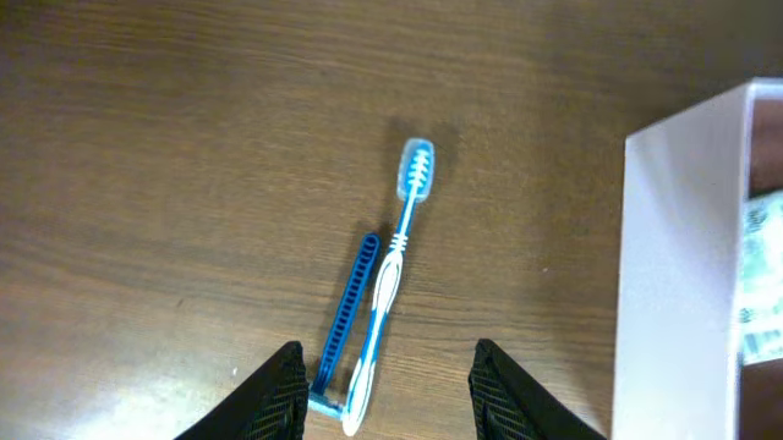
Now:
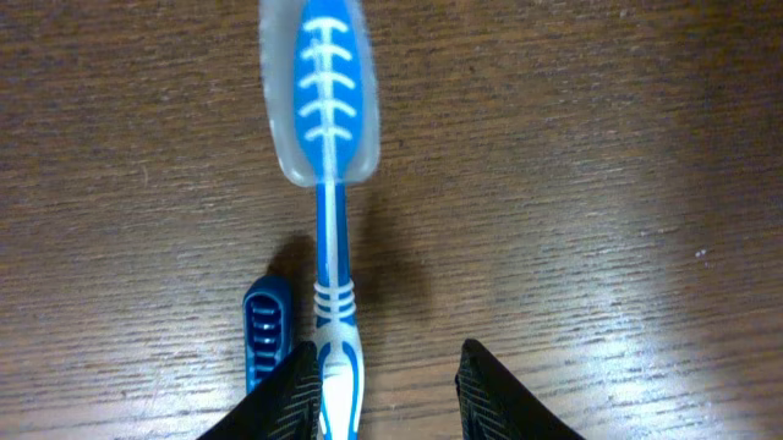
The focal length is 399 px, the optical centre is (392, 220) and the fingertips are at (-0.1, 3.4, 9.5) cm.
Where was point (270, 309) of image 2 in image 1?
[372, 244]
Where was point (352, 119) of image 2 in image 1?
[424, 181]
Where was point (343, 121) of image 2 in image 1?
[421, 180]
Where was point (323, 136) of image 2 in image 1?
[414, 183]
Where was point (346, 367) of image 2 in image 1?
[395, 272]
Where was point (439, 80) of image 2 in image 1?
[454, 180]
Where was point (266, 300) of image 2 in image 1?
[372, 239]
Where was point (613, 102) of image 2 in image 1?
[514, 201]
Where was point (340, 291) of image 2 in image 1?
[404, 238]
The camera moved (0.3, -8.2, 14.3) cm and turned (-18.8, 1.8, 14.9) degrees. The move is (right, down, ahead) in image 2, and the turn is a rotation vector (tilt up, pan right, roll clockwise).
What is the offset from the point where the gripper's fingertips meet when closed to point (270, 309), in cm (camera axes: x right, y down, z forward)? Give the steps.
Same point in image 1: (372, 244)
Lens distortion: small
Without the rotation = (372, 244) rotated by (18.8, -1.8, -14.9) degrees = (348, 118)
Parallax in y = 118 − 309 = -191 px
Pixels from centre = 118 − 220 = -102 px
Depth = (focal length × move down − pixels from centre × move ahead) / parallax = (399 × (-8.2) − (-102) × 14.3) / (-191) = (-3271.8 − (-1458.6)) / (-191) = -1813.2 / (-191) = 9.5 cm
Right of the camera = (x − centre x) × depth / focal length = (270 − 392) × 9.5 / 399 = -2.9 cm
Down from the camera = (y − centre y) × depth / focal length = (309 − 220) × 9.5 / 399 = 2.1 cm
From the fingertips = (right, down, depth) − fingertips = (-2.9, 2.1, 9.5) − (-0.1, 3.4, 9.5) = (-2.8, -1.3, 0.0) cm
Would closing now pinch that exact spot? maybe
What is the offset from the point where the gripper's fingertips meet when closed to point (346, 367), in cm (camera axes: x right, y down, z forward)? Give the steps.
Same point in image 1: (395, 272)
Lens distortion: small
Without the rotation = (395, 272) rotated by (18.8, -1.8, -14.9) degrees = (379, 140)
Parallax in y = 140 − 367 = -227 px
Pixels from centre = 140 − 220 = -80 px
Depth = (focal length × move down − pixels from centre × move ahead) / parallax = (399 × (-8.2) − (-80) × 14.3) / (-227) = (-3271.8 − (-1144)) / (-227) = -2127.8 / (-227) = 9.4 cm
Right of the camera = (x − centre x) × depth / focal length = (346 − 392) × 9.4 / 399 = -1.1 cm
Down from the camera = (y − centre y) × depth / focal length = (367 − 220) × 9.4 / 399 = 3.5 cm
From the fingertips = (right, down, depth) − fingertips = (-1.1, 3.5, 9.4) − (-0.1, 3.4, 9.5) = (-1.0, 0.1, -0.1) cm
Would closing now pinch that exact spot? yes
